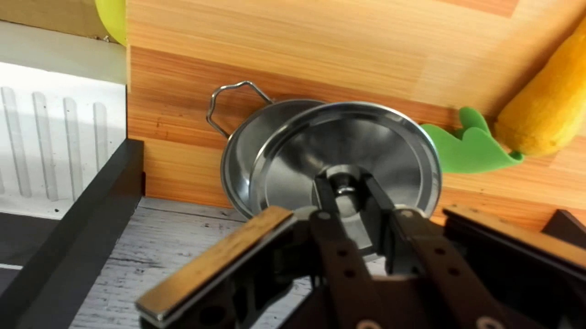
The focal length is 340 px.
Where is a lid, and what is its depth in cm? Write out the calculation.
Pixel: (349, 135)
Opposite edges: (256, 157), (438, 159)
Span in the image = sqrt((438 - 256)^2 + (159 - 157)^2) = 182 px
Physical span: about 9.2 cm
Distance from the camera = focal length * physical span / span in the image = 340 * 9.2 / 182 = 17.2 cm
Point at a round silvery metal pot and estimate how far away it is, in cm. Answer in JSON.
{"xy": [247, 140], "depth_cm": 19.5}
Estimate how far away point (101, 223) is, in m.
0.185
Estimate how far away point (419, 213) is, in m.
0.130
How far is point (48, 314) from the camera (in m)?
0.146
